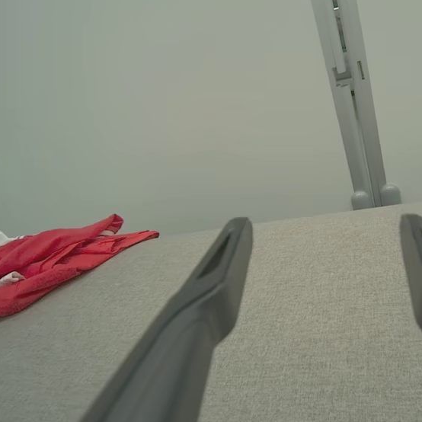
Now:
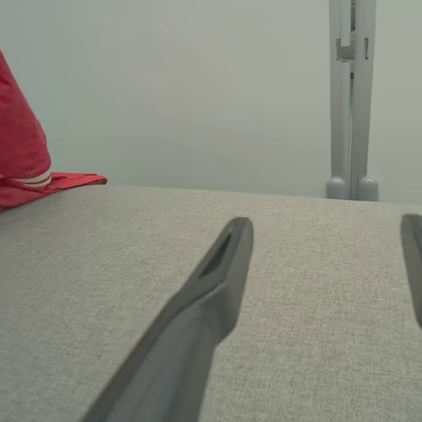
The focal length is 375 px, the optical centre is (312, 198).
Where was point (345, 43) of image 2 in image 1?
[341, 70]
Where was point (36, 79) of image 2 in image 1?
[80, 159]
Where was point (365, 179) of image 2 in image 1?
[385, 187]
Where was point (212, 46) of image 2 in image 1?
[225, 98]
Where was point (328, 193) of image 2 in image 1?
[353, 206]
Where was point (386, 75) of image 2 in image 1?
[384, 89]
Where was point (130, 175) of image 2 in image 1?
[174, 226]
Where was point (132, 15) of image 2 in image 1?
[152, 87]
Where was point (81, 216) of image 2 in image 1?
[148, 266]
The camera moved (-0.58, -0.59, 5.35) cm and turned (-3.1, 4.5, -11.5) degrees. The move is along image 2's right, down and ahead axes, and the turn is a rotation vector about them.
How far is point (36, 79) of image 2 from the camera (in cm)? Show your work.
Same point in image 1: (80, 159)
Lens distortion: too large to triangulate
Depth ≈ 68.4 cm
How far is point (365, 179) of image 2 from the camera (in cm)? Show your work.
Same point in image 1: (385, 187)
Lens distortion: small
Without the rotation = (385, 187) rotated by (3.1, -4.5, 11.5) degrees = (358, 179)
Disparity in x = 358 − 365 = -7 px, too small to triangulate
Depth ≈ 67.6 cm
